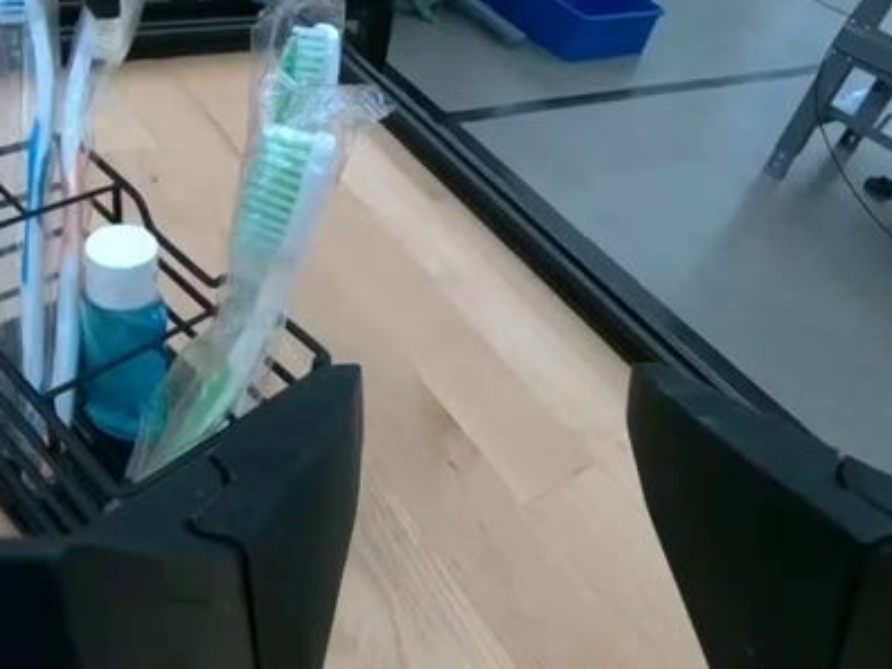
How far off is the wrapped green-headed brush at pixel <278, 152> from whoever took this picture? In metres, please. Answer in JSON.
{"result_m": 0.146}
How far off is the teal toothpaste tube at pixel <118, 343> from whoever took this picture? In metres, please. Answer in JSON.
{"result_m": 0.246}
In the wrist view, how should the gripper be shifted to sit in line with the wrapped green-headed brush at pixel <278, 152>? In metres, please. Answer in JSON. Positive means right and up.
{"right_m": -0.040, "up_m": 0.026}
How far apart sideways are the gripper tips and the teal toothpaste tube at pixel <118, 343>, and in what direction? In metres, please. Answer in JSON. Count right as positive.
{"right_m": -0.115}
